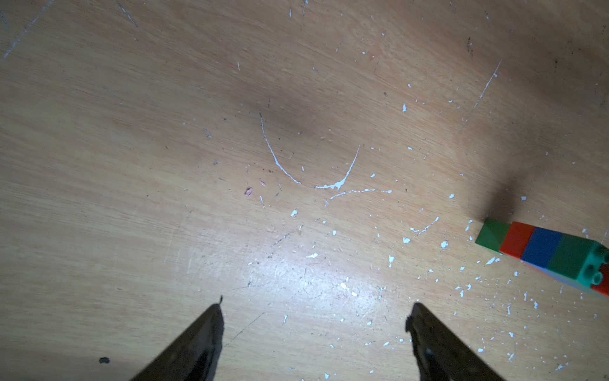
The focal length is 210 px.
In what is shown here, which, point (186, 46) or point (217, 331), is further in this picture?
point (186, 46)

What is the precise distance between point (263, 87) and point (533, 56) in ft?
0.987

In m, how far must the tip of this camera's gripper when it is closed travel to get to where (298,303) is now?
0.142

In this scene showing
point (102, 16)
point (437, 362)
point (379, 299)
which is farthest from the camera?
point (379, 299)

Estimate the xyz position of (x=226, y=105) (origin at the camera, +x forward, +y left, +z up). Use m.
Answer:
(0.187, 0.072, 0.071)

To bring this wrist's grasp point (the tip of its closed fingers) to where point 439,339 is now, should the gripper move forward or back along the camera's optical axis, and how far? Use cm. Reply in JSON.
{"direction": "back", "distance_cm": 2.4}

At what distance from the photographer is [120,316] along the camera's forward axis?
0.633 ft

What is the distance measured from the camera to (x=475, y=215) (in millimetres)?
251

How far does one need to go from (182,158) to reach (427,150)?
9.46 inches

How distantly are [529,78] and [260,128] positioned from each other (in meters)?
0.304

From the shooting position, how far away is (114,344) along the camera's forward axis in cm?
19.5

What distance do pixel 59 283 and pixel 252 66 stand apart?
9.41 inches

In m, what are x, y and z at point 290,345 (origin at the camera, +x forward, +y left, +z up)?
(0.229, 0.021, -0.155)

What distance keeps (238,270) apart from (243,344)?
0.076m

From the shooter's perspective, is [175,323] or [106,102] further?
[175,323]

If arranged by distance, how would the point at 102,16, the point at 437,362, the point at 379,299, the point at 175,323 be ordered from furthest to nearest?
the point at 379,299 → the point at 175,323 → the point at 102,16 → the point at 437,362

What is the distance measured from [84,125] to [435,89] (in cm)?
31.8

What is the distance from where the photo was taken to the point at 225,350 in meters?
0.216

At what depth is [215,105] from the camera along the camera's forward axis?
18.5 cm

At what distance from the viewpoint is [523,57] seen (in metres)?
0.236

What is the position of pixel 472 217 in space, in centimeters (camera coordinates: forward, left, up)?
(25.0, -19.2, -2.9)

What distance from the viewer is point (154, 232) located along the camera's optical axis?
189 millimetres

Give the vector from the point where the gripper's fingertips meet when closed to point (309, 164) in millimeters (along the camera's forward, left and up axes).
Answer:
(112, 0, 75)

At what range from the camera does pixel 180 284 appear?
0.199 metres

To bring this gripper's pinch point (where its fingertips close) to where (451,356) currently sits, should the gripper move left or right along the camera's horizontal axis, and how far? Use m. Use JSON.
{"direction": "right", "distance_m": 0.043}

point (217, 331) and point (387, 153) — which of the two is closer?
point (217, 331)

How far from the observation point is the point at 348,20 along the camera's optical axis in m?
0.196
